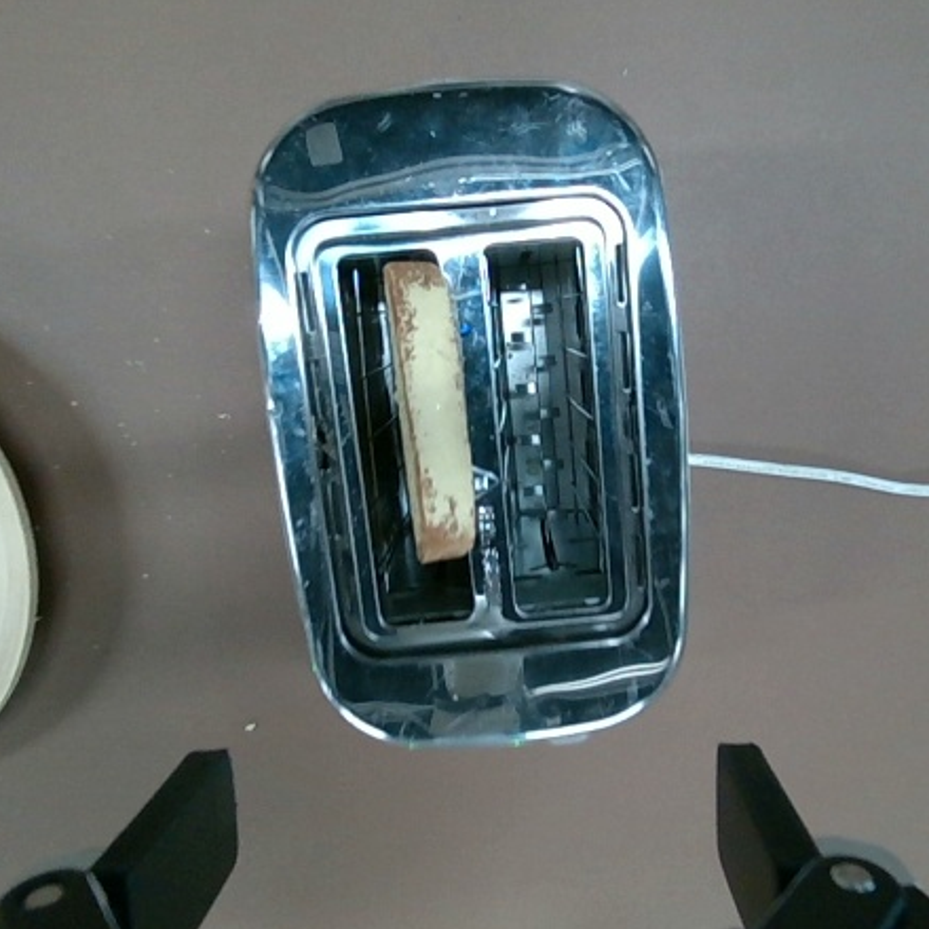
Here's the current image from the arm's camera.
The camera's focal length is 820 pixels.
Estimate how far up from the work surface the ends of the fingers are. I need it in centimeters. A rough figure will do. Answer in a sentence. The tips are 32 cm up.
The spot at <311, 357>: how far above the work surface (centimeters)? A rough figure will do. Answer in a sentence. It's 18 cm up.
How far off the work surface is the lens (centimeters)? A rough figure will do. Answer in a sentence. It's 48 cm up.
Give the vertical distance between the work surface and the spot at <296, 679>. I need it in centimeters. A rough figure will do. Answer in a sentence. Its height is 0 cm.
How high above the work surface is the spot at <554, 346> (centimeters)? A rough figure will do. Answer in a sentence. Its height is 9 cm.
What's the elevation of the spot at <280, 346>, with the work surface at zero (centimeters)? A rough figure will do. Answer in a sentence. Its height is 18 cm.
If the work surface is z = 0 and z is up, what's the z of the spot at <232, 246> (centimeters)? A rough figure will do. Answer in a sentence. Its height is 0 cm.
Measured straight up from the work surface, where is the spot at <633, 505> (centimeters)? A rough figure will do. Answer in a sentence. Its height is 17 cm.
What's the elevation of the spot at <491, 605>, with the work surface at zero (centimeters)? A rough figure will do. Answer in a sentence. It's 17 cm up.
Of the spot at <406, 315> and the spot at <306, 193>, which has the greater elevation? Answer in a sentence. The spot at <406, 315> is higher.
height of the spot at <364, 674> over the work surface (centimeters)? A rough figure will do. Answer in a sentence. Its height is 18 cm.
